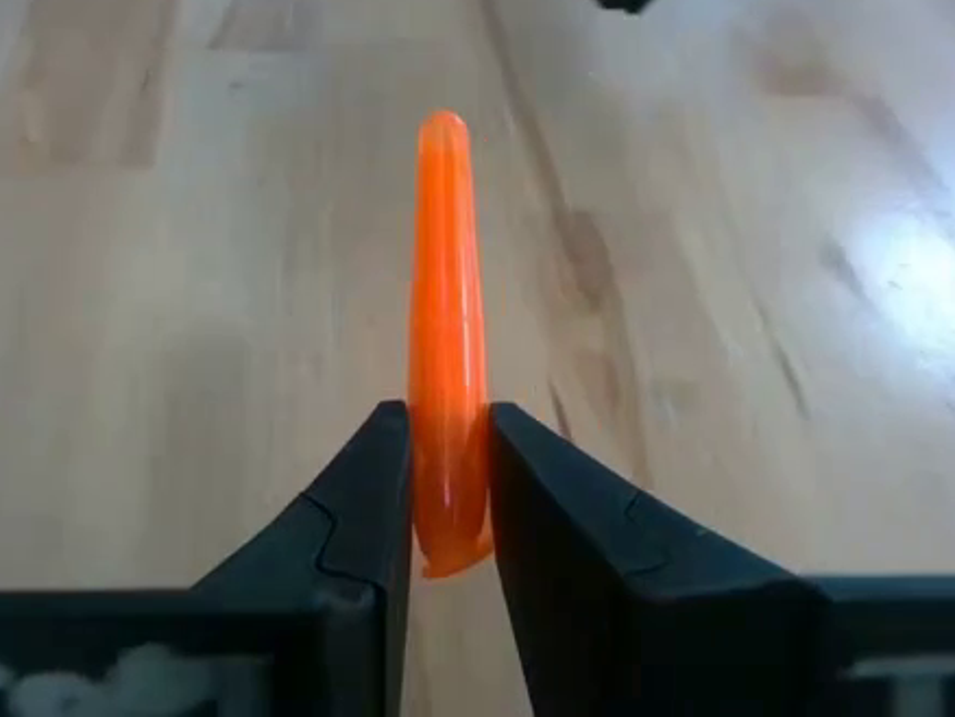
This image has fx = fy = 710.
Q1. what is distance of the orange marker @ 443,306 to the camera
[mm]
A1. about 120 mm

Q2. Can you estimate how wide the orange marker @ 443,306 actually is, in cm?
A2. about 1.3 cm

